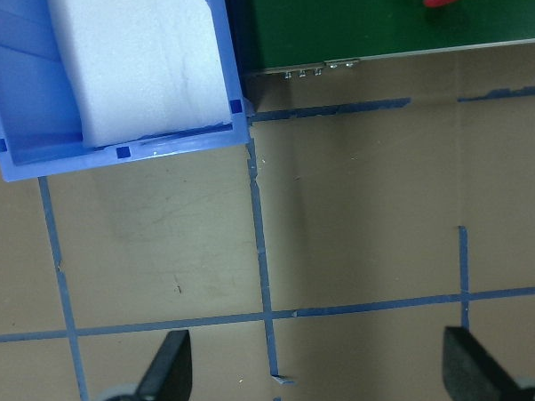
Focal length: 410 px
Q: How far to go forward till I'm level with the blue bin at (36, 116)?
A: 8.7 in
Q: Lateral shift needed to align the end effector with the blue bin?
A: 9.2 in to the left
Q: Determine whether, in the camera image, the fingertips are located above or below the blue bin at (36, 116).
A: below
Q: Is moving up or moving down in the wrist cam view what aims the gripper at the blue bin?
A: up
